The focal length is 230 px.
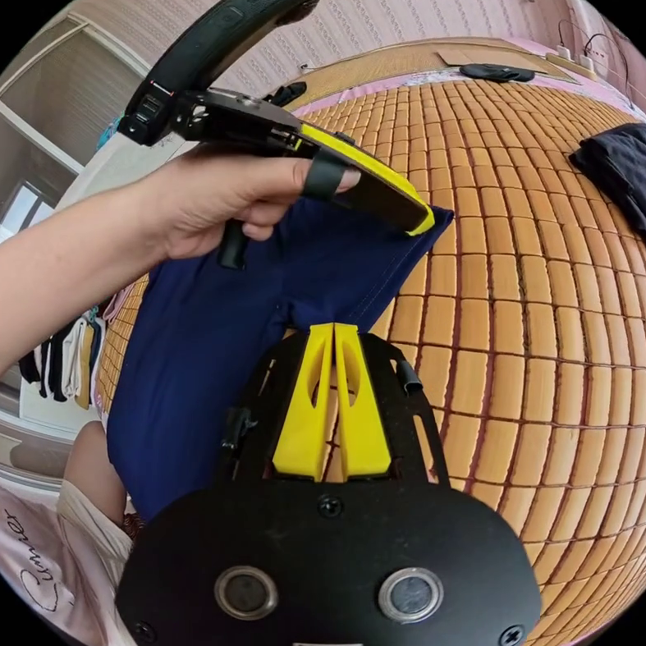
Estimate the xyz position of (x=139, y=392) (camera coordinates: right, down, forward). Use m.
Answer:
(-0.324, 0.121, 0.319)

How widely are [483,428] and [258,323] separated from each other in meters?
0.214

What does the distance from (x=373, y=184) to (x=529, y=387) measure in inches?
6.24

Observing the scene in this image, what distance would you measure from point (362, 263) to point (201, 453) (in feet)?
0.836

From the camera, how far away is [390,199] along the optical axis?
132mm

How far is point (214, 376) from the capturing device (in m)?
0.235

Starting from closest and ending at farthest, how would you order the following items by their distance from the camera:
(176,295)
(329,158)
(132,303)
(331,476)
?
(329,158)
(331,476)
(176,295)
(132,303)

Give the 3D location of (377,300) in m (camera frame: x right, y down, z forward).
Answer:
(0.043, -0.018, 0.178)

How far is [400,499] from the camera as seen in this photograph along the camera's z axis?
0.140 ft

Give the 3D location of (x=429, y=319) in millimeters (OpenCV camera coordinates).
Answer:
(76, -2, 154)

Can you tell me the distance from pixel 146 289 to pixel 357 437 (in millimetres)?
574

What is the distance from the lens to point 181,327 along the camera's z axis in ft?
1.013

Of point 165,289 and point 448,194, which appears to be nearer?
point 448,194

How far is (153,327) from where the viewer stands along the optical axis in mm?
364

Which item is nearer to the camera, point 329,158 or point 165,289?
point 329,158

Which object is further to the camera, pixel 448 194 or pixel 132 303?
pixel 132 303

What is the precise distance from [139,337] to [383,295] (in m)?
0.480

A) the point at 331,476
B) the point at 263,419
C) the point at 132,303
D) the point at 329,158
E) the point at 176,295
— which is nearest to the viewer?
the point at 263,419

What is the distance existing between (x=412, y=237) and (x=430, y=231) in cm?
1.7

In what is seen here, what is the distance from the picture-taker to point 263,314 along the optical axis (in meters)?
0.232

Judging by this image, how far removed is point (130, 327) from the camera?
0.454 meters

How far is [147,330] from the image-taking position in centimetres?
37.4

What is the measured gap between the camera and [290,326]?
0.211 metres
